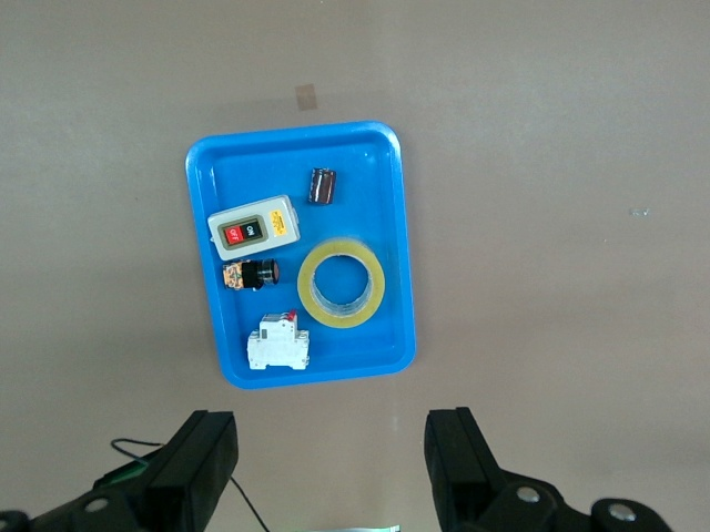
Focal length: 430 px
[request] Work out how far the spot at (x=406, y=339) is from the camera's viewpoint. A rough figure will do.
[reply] It's roughly 58 cm from the lens.
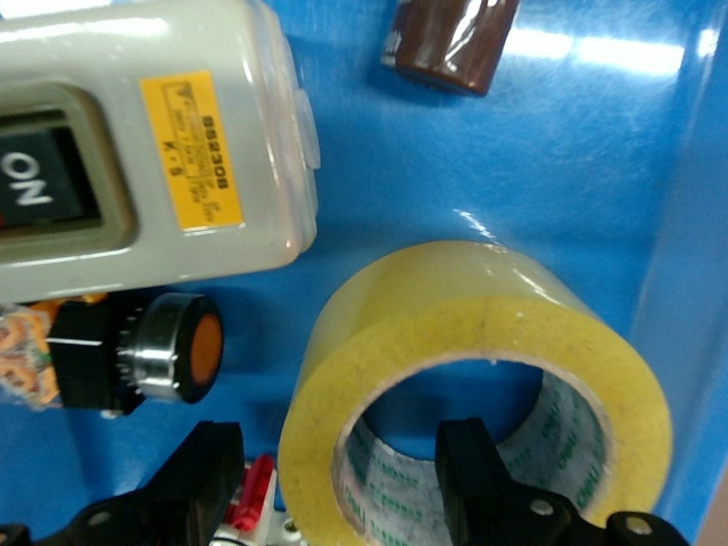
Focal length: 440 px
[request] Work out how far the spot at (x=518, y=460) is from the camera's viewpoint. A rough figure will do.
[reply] It's roughly 17 cm from the lens.
